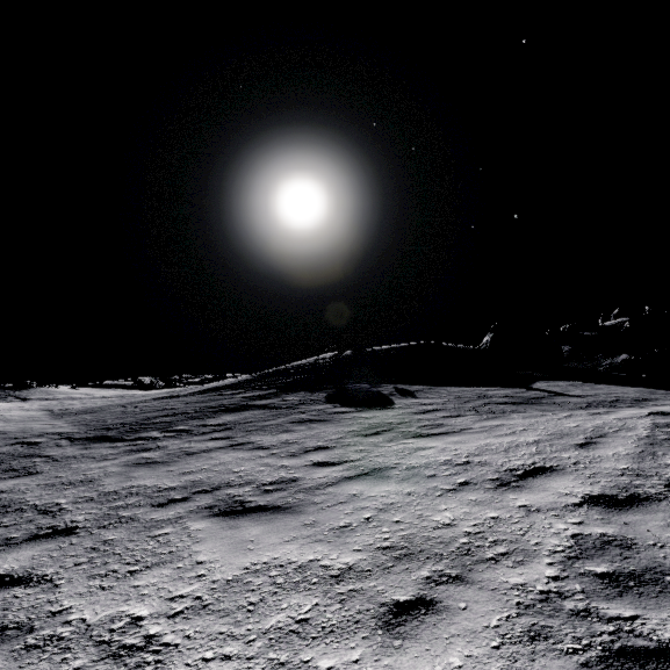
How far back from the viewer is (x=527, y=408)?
9.41 m

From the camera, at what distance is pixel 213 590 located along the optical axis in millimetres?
2842

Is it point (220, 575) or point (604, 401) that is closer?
point (220, 575)

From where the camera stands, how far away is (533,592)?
2227 mm

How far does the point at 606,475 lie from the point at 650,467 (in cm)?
56

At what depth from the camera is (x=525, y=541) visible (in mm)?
2817

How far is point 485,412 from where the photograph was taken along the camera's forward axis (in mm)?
9186

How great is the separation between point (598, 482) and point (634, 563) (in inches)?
58.4

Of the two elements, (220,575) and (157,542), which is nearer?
(220,575)

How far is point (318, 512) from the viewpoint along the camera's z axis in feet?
13.6

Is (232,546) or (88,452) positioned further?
(88,452)

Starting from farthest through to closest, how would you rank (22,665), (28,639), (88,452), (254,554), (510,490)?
(88,452) → (510,490) → (254,554) → (28,639) → (22,665)

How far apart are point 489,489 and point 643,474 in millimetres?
1586

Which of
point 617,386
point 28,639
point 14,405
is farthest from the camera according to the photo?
point 14,405

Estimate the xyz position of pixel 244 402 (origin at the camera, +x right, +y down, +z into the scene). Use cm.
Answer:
(-357, 274, 1482)

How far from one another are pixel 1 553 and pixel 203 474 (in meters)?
2.68

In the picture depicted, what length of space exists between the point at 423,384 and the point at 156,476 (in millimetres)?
10926

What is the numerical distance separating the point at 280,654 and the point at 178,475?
5146 mm

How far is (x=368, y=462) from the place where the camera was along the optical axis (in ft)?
19.6

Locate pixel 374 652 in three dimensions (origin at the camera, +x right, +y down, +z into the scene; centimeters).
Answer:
(22, 172, 195)

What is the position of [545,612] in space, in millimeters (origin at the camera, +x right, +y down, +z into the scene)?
(1217, 1613, 2060)

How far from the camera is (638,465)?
4.01m

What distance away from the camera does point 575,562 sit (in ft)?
8.10
